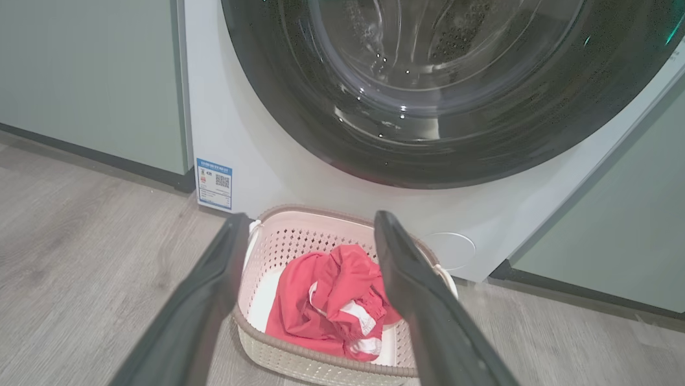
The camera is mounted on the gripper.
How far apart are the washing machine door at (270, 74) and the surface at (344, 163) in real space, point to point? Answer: 159 millimeters
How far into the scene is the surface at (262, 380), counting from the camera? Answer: 454 millimeters
